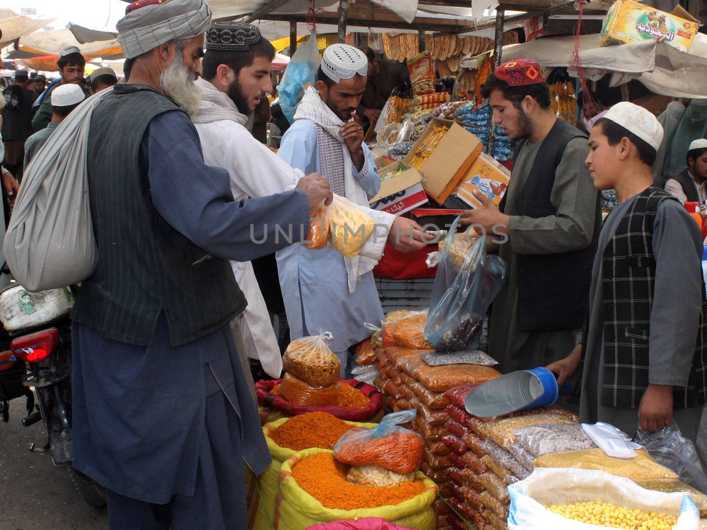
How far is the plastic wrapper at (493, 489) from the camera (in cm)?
217.2
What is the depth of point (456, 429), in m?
2.561
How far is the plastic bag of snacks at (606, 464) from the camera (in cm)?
178.3
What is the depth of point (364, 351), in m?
3.812
